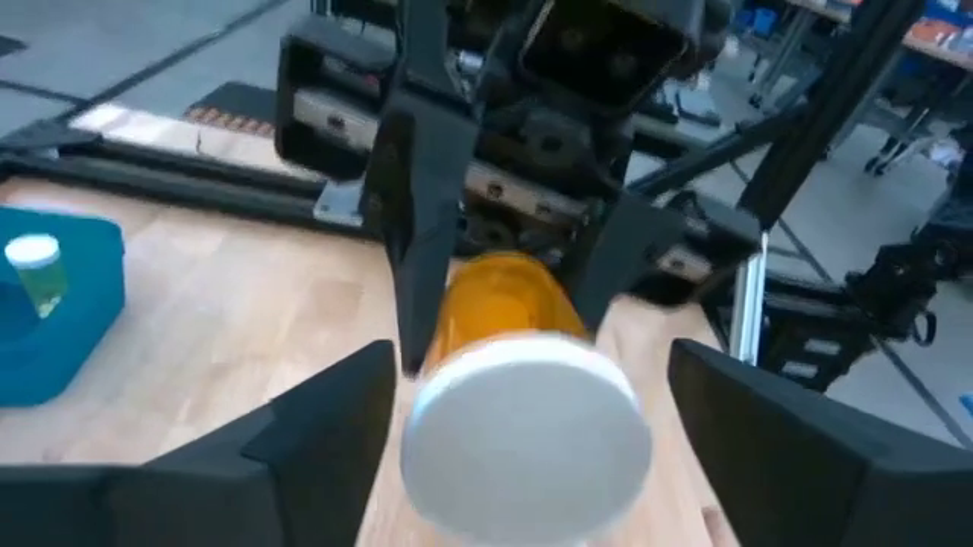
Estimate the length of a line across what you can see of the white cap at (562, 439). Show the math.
True span ≈ 4.3 cm
Edge pixels: (402, 439), (651, 439)
Apparent span = 651 - 402 = 249 px
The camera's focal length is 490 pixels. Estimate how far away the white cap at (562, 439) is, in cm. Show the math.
Depth = focal length * true span / apparent span = 490 * 4.3 / 249 = 8.5 cm
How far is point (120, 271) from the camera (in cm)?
36.2
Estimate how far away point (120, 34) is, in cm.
273.8
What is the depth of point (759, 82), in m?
4.290
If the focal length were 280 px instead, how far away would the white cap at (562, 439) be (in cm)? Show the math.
Depth = focal length * true span / apparent span = 280 * 4.3 / 249 = 4.8 cm
